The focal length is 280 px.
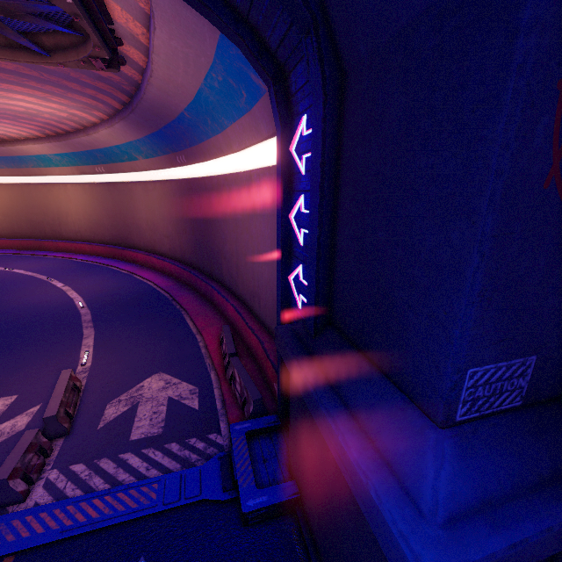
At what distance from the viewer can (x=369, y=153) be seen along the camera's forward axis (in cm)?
353

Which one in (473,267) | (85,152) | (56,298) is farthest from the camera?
(85,152)

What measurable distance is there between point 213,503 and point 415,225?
24.5 feet

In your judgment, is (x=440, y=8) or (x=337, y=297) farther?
(x=337, y=297)

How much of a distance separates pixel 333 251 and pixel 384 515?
11.1ft

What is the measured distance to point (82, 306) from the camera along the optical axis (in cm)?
1747

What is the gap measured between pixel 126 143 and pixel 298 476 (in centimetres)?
2420

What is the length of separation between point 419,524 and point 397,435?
753mm

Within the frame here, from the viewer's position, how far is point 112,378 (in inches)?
432

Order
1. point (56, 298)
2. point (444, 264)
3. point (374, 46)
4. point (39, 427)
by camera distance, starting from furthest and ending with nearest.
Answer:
point (56, 298), point (39, 427), point (374, 46), point (444, 264)

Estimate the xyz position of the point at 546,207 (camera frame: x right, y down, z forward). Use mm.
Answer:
(2166, -598, 2291)

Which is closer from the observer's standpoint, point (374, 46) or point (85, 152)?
point (374, 46)

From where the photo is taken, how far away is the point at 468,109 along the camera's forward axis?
2.23 meters

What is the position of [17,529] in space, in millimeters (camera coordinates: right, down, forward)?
(-5634, 5297, 6000)

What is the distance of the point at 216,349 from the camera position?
12.7 meters

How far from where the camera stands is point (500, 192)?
2115mm

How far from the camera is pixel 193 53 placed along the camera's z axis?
7.84 m

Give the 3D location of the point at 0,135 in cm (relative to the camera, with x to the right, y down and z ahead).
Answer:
(-2602, -1348, 2606)

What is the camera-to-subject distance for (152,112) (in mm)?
14375

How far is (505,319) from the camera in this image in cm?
255

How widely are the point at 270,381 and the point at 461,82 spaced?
31.1 ft

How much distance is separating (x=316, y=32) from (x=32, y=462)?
10949mm
